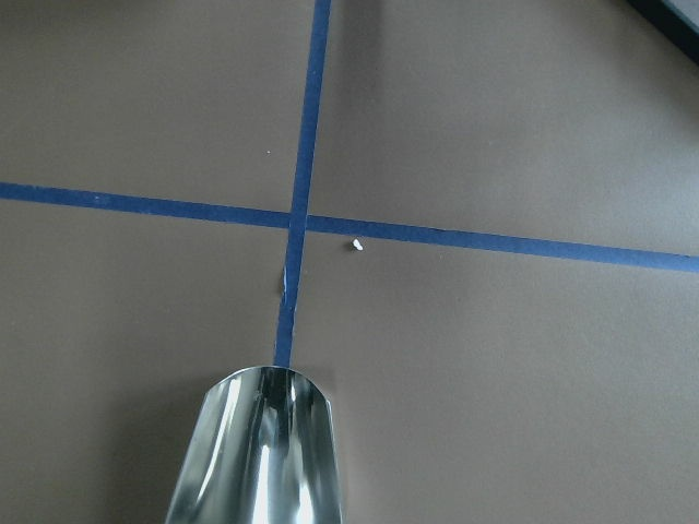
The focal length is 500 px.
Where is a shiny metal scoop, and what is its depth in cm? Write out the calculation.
Pixel: (258, 466)
Edges: (190, 445), (332, 445)
Apparent span = 332 - 190 = 142 px
Physical span ≈ 7.9 cm
Depth = focal length · physical span / apparent span = 500 · 7.9 / 142 = 27.8 cm
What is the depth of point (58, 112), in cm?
30.9
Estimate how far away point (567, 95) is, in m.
0.320
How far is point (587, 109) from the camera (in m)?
0.320
